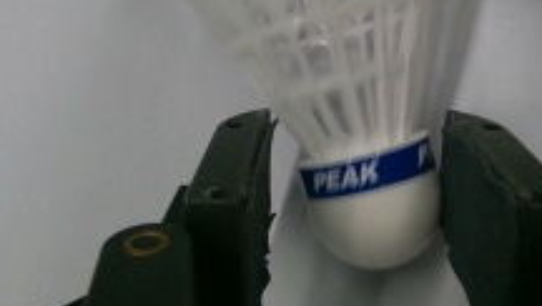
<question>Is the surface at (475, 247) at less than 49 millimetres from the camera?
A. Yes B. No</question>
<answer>B</answer>
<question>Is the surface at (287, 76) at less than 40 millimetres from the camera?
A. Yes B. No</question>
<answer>B</answer>
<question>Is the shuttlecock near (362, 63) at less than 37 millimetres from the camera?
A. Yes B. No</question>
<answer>B</answer>
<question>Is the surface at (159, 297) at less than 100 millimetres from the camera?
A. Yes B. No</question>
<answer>A</answer>
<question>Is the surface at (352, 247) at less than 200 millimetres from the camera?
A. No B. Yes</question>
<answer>B</answer>
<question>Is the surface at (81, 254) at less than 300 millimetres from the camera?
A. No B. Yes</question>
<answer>B</answer>
